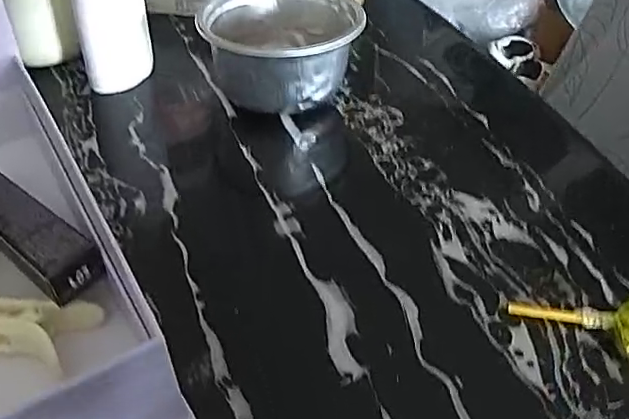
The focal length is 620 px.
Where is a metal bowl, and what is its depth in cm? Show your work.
Pixel: (274, 78)
Opposite edges: (211, 48), (350, 48)
Span in the image = 350 − 211 = 139 px
Real span ≈ 7.5 cm
Depth = focal length × real span / span in the image = 620 × 7.5 / 139 = 33.5 cm
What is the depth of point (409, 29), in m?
0.433
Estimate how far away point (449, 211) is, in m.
0.310
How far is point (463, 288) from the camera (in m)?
0.277
